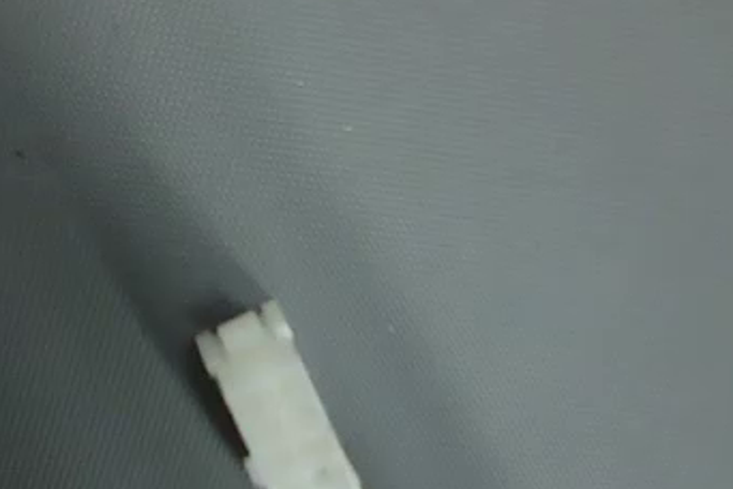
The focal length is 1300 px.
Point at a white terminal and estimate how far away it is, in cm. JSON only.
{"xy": [298, 464], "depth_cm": 16.2}
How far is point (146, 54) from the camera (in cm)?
15.7
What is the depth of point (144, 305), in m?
0.163
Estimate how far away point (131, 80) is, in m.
0.157
